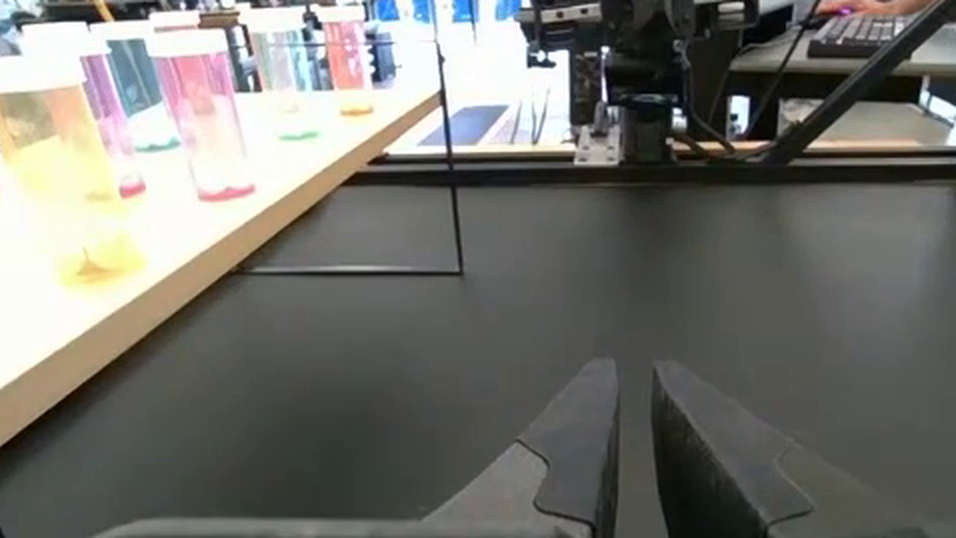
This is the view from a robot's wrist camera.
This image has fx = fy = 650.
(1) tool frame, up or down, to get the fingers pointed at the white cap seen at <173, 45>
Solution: up
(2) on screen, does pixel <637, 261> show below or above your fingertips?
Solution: above
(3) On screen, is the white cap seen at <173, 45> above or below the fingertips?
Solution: above
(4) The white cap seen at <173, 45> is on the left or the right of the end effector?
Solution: left
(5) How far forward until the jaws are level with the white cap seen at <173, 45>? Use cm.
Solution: 15.3
